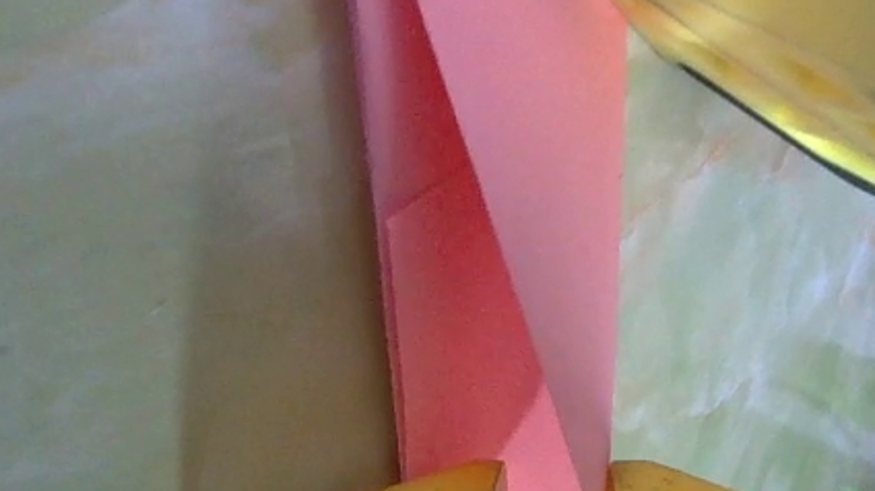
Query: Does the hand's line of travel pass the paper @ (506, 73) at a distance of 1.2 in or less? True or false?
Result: false
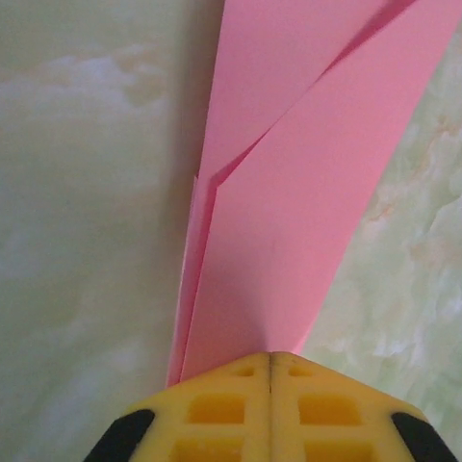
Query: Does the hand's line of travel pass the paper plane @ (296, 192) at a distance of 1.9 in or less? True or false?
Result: true
